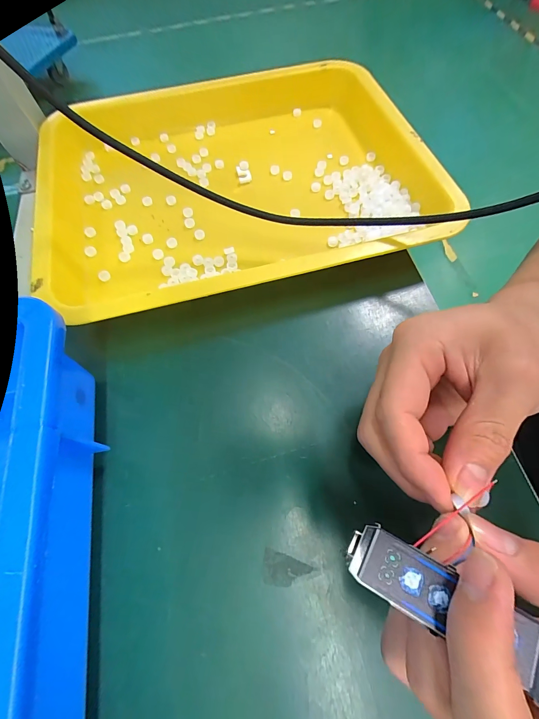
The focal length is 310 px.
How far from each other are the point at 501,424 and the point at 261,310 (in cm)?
15.7

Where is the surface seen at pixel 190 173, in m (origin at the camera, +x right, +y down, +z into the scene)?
(-0.077, -0.181, 0.300)

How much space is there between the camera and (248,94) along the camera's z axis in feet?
1.04

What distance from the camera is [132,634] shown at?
0.16m

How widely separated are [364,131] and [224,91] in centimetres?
14.8

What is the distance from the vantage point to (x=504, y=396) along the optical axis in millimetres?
125

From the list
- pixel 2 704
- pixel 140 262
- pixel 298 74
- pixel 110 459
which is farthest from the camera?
pixel 298 74

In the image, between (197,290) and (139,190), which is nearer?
(197,290)

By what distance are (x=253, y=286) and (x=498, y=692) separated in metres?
0.20

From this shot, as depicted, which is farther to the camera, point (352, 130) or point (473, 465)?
point (352, 130)

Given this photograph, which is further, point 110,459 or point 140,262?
point 140,262

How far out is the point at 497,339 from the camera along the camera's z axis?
0.14 m

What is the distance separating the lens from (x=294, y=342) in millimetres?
241

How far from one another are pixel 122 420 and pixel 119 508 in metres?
0.05

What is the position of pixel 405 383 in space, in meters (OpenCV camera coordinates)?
(0.059, 0.010, 0.134)

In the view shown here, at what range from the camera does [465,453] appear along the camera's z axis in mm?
124

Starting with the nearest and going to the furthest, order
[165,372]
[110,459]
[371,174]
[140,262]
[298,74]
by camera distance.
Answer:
[110,459] → [165,372] → [140,262] → [371,174] → [298,74]

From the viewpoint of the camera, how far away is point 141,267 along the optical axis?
25.4cm

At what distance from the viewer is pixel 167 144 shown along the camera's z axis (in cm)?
31.6

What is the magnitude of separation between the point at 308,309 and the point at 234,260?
75mm

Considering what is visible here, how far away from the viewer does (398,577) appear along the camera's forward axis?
0.315ft

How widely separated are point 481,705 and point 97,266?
308mm

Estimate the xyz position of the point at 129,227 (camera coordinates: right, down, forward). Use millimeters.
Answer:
(-122, -115, 269)
